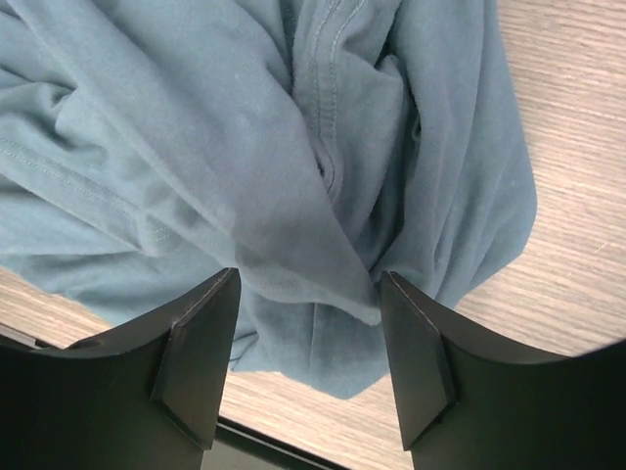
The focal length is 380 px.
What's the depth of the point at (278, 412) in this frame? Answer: 9.4 inches
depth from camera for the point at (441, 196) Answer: 5.7 inches
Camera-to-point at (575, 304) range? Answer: 7.4 inches
